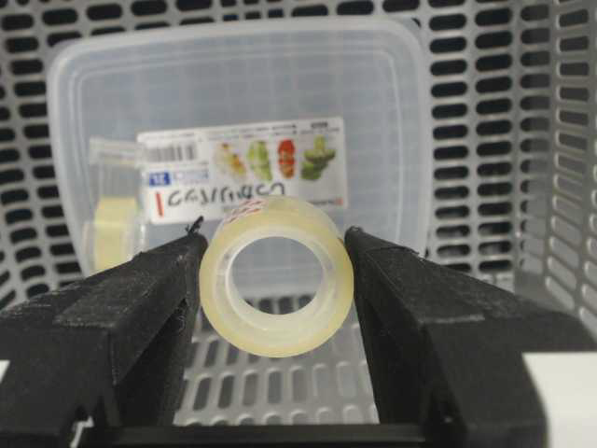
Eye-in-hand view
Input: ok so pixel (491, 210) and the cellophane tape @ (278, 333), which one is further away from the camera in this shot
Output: Pixel (491, 210) is the more distant one.
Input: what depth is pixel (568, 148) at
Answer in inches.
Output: Looks like 14.8 in.
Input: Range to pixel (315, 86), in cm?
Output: The camera is 32.6 cm from pixel (315, 86).
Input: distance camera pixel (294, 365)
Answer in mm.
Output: It's about 382 mm away.
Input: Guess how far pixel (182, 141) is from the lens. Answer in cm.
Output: Roughly 33.4 cm from the viewpoint.
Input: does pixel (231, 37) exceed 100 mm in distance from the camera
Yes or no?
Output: Yes.
